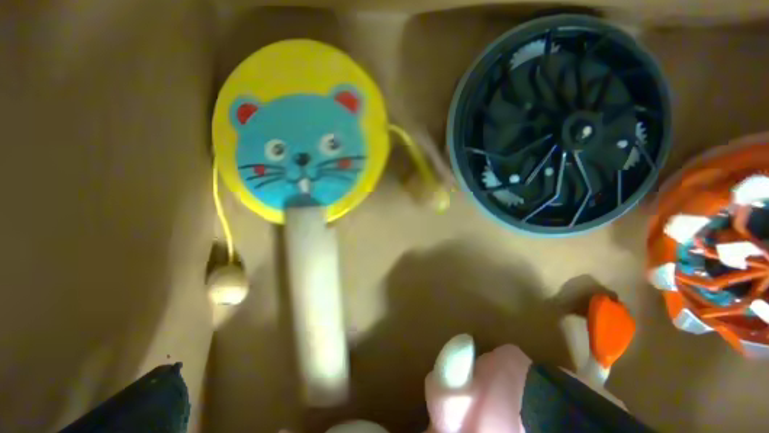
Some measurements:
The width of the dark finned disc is 0.05 m.
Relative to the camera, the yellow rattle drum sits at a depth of 0.13 m.
